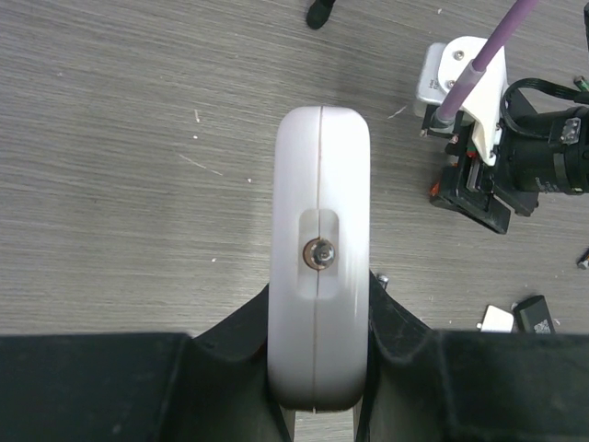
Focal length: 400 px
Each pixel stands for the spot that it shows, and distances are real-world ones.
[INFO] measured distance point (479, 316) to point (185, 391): 41.3 cm.
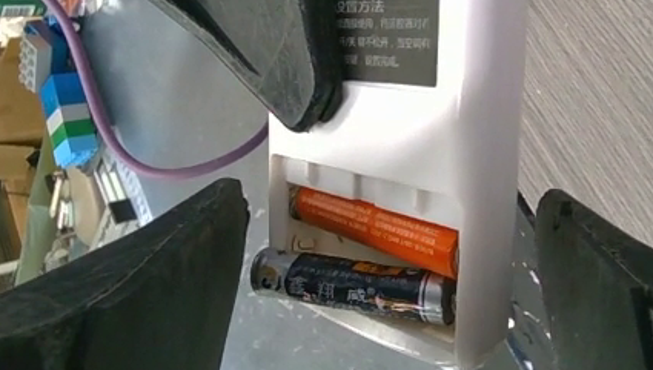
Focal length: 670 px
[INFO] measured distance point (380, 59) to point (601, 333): 5.5 cm.
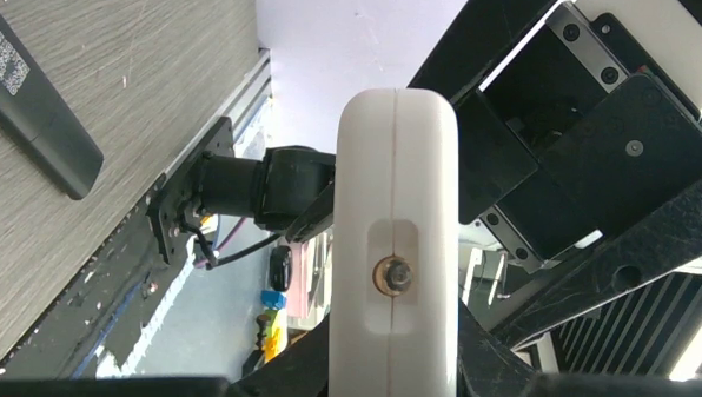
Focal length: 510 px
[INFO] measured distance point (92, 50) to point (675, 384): 40.1 cm.
